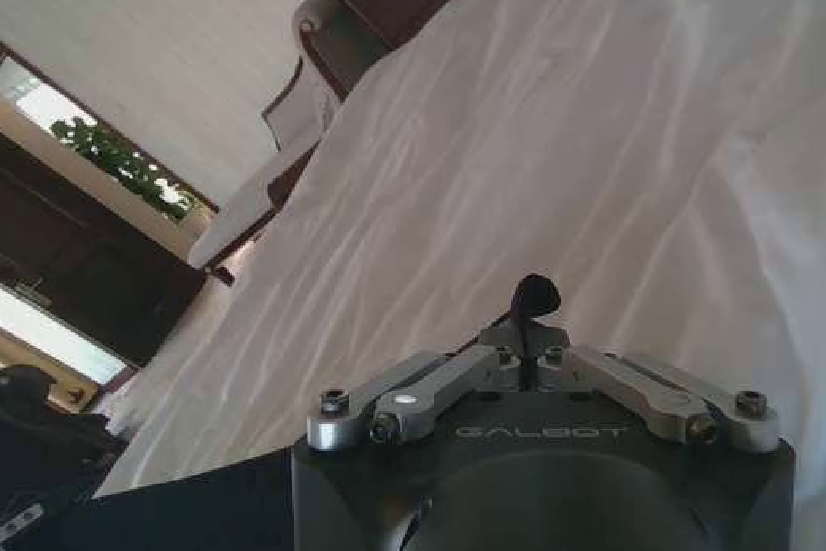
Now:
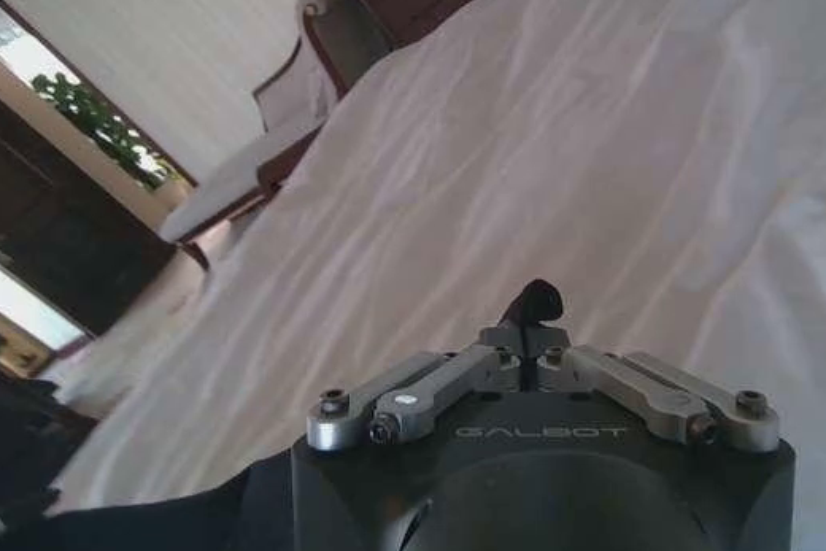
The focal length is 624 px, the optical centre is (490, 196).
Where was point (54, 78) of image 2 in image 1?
[72, 122]
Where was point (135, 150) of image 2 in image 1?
[158, 183]
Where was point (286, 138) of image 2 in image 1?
[295, 154]
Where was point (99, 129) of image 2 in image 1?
[120, 167]
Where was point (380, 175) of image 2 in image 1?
[371, 174]
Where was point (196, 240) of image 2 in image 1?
[223, 264]
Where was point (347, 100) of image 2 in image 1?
[343, 108]
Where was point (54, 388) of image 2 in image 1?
[105, 420]
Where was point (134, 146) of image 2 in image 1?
[156, 180]
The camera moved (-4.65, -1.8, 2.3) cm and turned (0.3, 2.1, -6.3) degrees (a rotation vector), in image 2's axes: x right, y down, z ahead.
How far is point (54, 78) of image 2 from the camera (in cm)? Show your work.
Same point in image 1: (72, 122)
Lens distortion: small
Corrected for the turn = (72, 122) rotated by (-0.3, -2.1, 6.3) degrees = (49, 76)
Shift in x = 49 − 54 = -5 px, too small to triangulate
Estimated depth ≈ 450.4 cm
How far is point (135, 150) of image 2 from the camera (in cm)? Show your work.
Same point in image 1: (158, 183)
Lens distortion: small
Corrected for the turn = (158, 183) rotated by (-0.3, -2.1, 6.3) degrees = (132, 148)
Shift in x = 132 − 135 = -3 px, too small to triangulate
Estimated depth ≈ 498.8 cm
